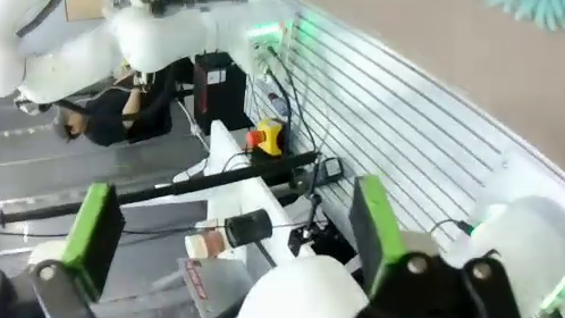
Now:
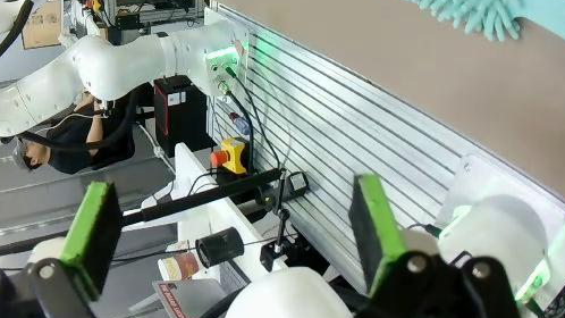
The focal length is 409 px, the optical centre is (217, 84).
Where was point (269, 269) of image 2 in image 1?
[296, 254]
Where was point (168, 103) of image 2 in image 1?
[207, 82]
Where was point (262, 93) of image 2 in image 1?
[303, 75]
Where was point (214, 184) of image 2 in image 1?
[248, 164]
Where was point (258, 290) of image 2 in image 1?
[279, 277]
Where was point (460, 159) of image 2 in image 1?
[498, 156]
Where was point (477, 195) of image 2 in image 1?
[512, 195]
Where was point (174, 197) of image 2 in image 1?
[206, 173]
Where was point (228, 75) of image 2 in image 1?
[269, 54]
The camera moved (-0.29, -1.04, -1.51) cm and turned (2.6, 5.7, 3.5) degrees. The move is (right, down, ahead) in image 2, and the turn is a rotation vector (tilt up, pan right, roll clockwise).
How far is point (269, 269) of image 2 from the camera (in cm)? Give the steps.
Match in image 1: (296, 254)
Lens distortion: too large to triangulate
Depth: about 85.6 cm
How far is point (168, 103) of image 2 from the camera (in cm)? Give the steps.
Match in image 1: (207, 82)
Lens distortion: small
Corrected for the turn = (207, 82) rotated by (-2.6, -5.7, -3.5) degrees = (167, 102)
Parallax in x = 167 - 168 = -1 px, too small to triangulate
Depth: about 240.1 cm
